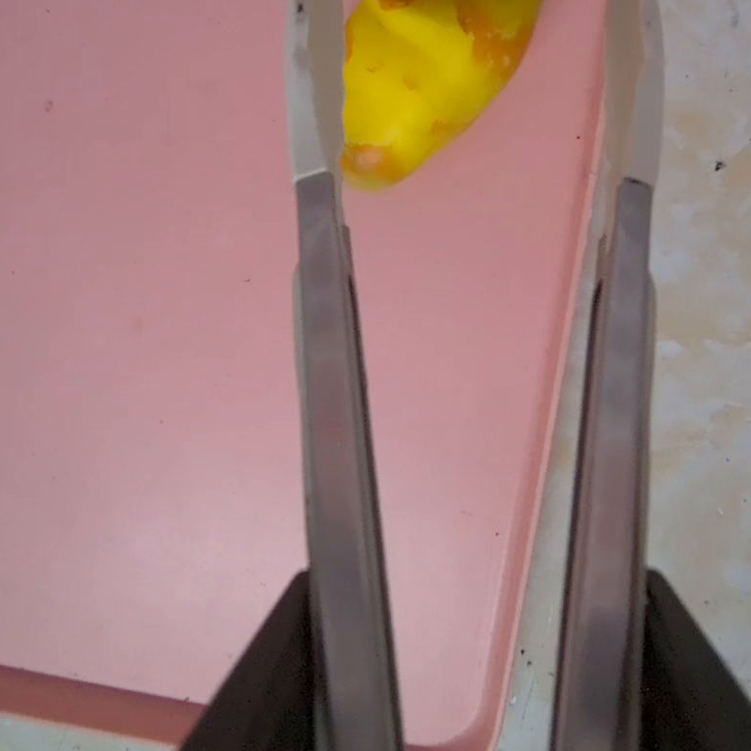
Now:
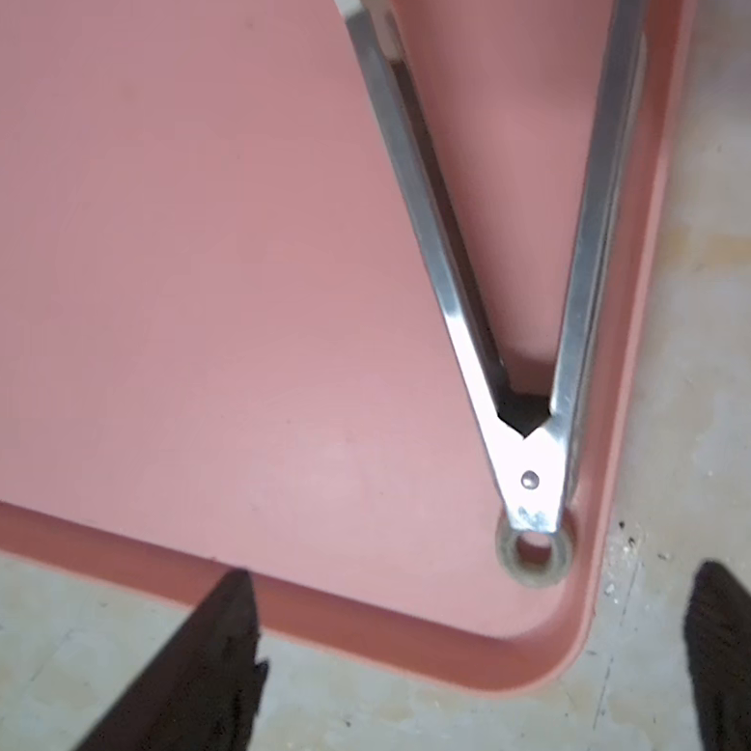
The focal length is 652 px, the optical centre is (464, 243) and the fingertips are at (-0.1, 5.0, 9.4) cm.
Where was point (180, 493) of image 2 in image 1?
[162, 646]
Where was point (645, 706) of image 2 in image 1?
out of view
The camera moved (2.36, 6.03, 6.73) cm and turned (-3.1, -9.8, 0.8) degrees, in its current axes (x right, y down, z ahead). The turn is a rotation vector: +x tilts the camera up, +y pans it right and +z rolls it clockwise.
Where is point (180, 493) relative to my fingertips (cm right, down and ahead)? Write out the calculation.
In image 1: (162, 646)
Lens distortion: small
Corrected for the turn = (162, 646) rotated by (3.1, 9.8, -0.8) degrees = (300, 580)
Shift in x = 300 - 180 = 120 px
Pixels from centre = 300 - 464 = -164 px
Depth = (focal length * move right - pixels from centre * move ahead) / shift = (652 * 2.36 - (-164) * 6.73) / 120 = (1538.72 - (-1103.72)) / 120 = 2642.44 / 120 = 22.0 cm
Right of the camera ≈ -9.6 cm
Down from the camera ≈ 8.0 cm
Offset = (right, down, depth) - fingertips = (-9.6, 8.0, 22.0) - (-0.1, 5.0, 9.4) = (-9.5, 3.0, 12.6) cm
If I closed now, would that point be between the fingertips? no
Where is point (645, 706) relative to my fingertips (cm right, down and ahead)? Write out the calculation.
In image 1: out of view, so can't triangulate
Depth ≈ 20.2 cm
Right of the camera ≈ 5.6 cm
Down from the camera ≈ 13.5 cm
Offset = (right, down, depth) - fingertips = (5.6, 13.5, 20.2) - (-0.1, 5.0, 9.4) = (5.7, 8.5, 10.8) cm
If I closed now, would that point be between the fingertips? no
